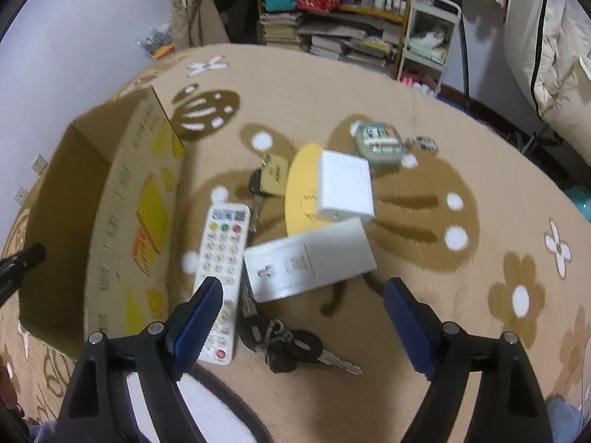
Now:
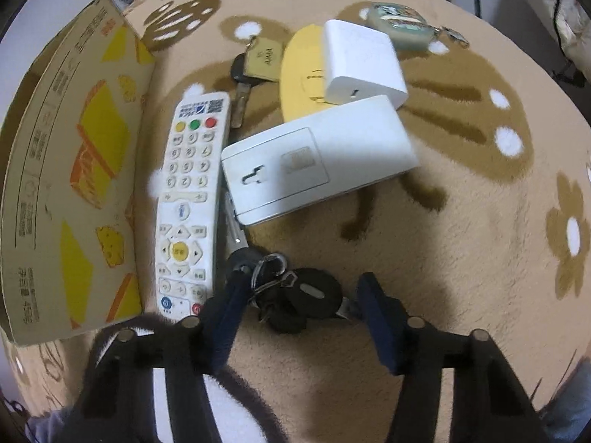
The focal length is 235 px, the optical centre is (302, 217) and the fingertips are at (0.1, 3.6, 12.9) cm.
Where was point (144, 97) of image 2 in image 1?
[178, 186]
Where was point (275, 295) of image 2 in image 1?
[278, 346]
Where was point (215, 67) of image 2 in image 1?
[236, 174]
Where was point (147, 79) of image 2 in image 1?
[180, 170]
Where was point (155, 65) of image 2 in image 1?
[185, 157]
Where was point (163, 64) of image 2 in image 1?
[192, 158]
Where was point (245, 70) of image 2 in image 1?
[261, 186]
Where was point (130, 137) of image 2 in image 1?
[169, 221]
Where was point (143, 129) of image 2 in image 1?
[178, 215]
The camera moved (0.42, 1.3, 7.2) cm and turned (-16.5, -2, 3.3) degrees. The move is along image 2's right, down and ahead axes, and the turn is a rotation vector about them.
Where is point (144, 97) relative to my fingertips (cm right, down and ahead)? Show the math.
Match in image 1: (178, 186)
Lens distortion: too large to triangulate
Depth by eye ≈ 15.5 cm
Right of the camera ≈ -14.2 cm
Down from the camera ≈ -10.8 cm
From the fingertips = (right, down, depth) − fingertips = (-14.2, -10.8, 15.5) − (0.1, 3.6, 12.9) = (-14.3, -14.4, 2.6) cm
Would the fingertips close on that exact spot? no
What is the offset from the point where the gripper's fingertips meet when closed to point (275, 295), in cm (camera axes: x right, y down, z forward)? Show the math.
Match in image 1: (278, 346)
Lens distortion: too large to triangulate
Depth by eye ≈ 11.1 cm
Right of the camera ≈ -1.3 cm
Down from the camera ≈ 3.9 cm
From the fingertips = (right, down, depth) − fingertips = (-1.3, 3.9, 11.1) − (0.1, 3.6, 12.9) = (-1.4, 0.3, -1.8) cm
Would the fingertips close on that exact spot? yes
